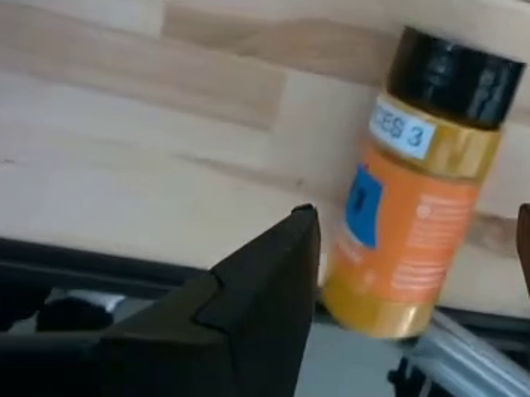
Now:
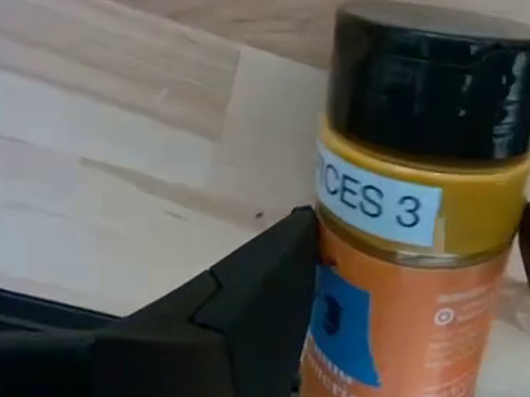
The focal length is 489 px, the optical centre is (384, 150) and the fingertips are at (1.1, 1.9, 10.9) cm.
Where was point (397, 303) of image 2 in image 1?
[397, 195]
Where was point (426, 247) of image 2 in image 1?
[421, 160]
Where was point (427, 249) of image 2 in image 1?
[421, 162]
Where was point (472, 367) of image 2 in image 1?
[441, 262]
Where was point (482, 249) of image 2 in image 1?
[461, 175]
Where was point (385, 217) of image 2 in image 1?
[402, 138]
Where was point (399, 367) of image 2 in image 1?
[389, 239]
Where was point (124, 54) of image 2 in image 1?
[206, 80]
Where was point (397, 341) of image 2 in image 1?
[392, 220]
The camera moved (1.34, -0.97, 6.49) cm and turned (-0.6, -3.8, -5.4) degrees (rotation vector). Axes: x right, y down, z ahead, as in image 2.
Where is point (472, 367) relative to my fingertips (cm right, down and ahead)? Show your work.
Match in image 1: (441, 262)
Lens distortion: small
With the camera's turn undone = (441, 262) rotated by (0.6, 3.8, 5.4) degrees = (463, 264)
Disparity in y = 264 - 367 = -103 px
Pixels from centre = 264 - 150 = 114 px
Depth = (focal length * move down - pixels from centre * move ahead) / disparity = (489 * (-0.97) - 114 * 6.49) / (-103) = (-474.33 - 739.86) / (-103) = -1214.19 / (-103) = 11.8 cm
Right of the camera = (x - centre x) * depth / focal length = (472 - 384) * 11.8 / 489 = 2.1 cm
Down from the camera = (y - centre y) * depth / focal length = (367 - 150) * 11.8 / 489 = 5.2 cm
Offset = (right, down, depth) - fingertips = (2.1, 5.2, 11.8) - (1.1, 1.9, 10.9) = (1.0, 3.3, 0.9) cm
Would the fingertips close on that exact spot? no
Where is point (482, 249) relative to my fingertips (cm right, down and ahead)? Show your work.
Match in image 1: (461, 175)
Lens distortion: small
With the camera's turn undone = (461, 175) rotated by (0.6, 3.8, 5.4) degrees = (492, 179)
Disparity in y = 179 - 249 = -70 px
Pixels from centre = 179 - 150 = 29 px
Depth = (focal length * move down - pixels from centre * move ahead) / disparity = (489 * (-0.97) - 29 * 6.49) / (-70) = (-474.33 - 188.21) / (-70) = -662.54 / (-70) = 9.5 cm
Right of the camera = (x - centre x) * depth / focal length = (482 - 384) * 9.5 / 489 = 1.9 cm
Down from the camera = (y - centre y) * depth / focal length = (249 - 150) * 9.5 / 489 = 1.9 cm
Offset = (right, down, depth) - fingertips = (1.9, 1.9, 9.5) - (1.1, 1.9, 10.9) = (0.8, 0.0, -1.4) cm
Would the fingertips close on that exact spot? yes
